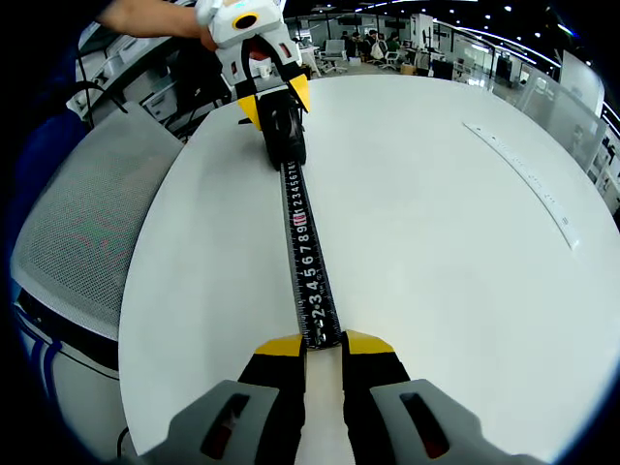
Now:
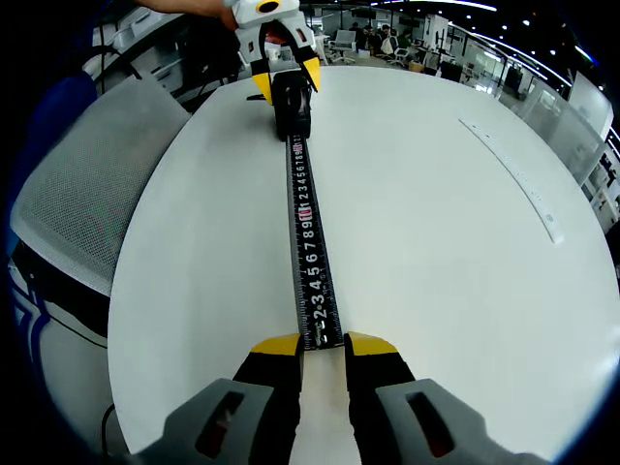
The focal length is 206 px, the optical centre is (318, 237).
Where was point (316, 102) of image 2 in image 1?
[310, 119]
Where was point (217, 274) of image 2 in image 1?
[221, 323]
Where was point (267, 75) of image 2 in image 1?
[253, 97]
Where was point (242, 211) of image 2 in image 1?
[241, 252]
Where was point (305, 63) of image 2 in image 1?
[291, 81]
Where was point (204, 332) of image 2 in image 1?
[214, 382]
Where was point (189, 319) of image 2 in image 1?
[198, 368]
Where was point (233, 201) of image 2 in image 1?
[231, 241]
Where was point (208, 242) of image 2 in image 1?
[209, 288]
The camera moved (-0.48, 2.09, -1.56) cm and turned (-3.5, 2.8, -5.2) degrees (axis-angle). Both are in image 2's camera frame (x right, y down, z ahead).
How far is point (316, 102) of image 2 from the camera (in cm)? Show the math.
Same point in image 1: (310, 119)
Lens distortion: too large to triangulate
Depth: about 31.3 cm
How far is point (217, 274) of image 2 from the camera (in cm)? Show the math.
Same point in image 1: (221, 323)
Lens distortion: too large to triangulate
Depth: about 15.3 cm
